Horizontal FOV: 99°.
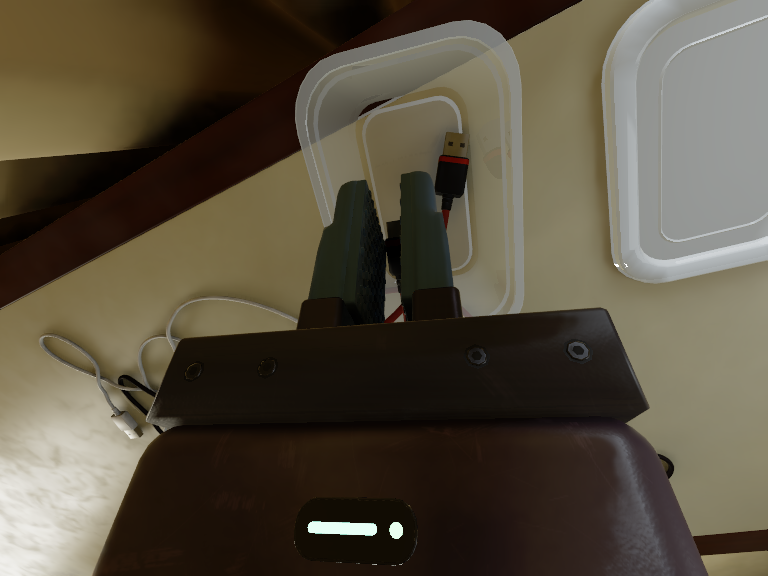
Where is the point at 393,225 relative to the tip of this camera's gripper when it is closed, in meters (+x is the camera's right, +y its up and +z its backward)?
(0.001, -0.002, -0.008)

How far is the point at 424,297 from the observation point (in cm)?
7.8

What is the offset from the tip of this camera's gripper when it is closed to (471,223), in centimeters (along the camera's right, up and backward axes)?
(4.8, 1.0, -6.5)

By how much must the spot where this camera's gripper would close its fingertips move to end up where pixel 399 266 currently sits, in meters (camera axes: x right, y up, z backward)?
(0.003, -0.019, -0.008)

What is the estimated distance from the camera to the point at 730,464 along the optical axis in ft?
0.842

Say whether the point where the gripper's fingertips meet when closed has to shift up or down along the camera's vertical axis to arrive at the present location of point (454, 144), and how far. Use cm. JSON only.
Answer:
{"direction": "up", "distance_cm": 4.5}

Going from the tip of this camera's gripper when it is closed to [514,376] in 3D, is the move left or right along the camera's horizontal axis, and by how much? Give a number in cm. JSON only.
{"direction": "right", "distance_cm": 2.0}

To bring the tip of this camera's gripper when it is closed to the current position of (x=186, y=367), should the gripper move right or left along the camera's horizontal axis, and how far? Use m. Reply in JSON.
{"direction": "left", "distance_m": 0.048}

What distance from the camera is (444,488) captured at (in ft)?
0.165

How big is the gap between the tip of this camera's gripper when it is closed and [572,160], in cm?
11.2

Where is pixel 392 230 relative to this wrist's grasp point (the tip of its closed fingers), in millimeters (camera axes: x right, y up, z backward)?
(0, -4, -9)

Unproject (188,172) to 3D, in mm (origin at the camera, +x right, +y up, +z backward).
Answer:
(-119, 70, -198)

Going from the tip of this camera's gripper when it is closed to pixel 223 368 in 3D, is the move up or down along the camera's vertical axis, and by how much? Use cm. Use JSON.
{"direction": "down", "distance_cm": 4.6}

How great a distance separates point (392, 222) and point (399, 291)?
0.096 feet

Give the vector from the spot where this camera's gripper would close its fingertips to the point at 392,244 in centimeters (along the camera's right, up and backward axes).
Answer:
(0.0, -1.0, -0.8)

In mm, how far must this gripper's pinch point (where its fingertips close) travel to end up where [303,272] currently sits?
111

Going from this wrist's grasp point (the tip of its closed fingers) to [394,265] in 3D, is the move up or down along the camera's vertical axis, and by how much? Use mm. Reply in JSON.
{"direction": "down", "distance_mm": 19}

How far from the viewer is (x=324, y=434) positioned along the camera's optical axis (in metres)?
0.060
